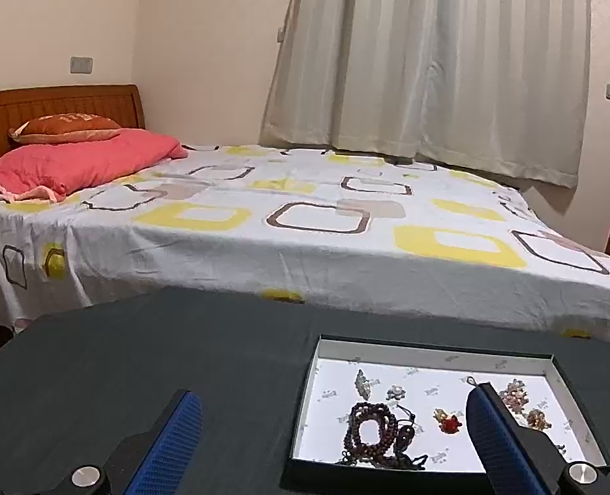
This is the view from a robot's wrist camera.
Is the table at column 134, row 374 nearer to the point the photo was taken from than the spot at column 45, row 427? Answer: No
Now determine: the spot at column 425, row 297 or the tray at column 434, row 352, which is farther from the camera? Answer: That's the spot at column 425, row 297.
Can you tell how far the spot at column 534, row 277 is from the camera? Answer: Approximately 63.4 cm.
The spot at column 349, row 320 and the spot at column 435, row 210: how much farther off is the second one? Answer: About 39.4 cm further away.
